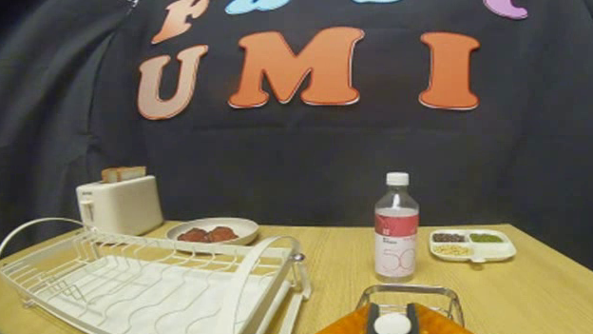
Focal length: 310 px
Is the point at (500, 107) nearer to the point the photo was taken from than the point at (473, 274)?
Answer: Nope.
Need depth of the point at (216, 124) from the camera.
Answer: 83.0 centimeters.
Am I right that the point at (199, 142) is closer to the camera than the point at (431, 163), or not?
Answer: Nope.
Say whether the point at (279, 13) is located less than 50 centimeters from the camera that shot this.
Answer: Nope.
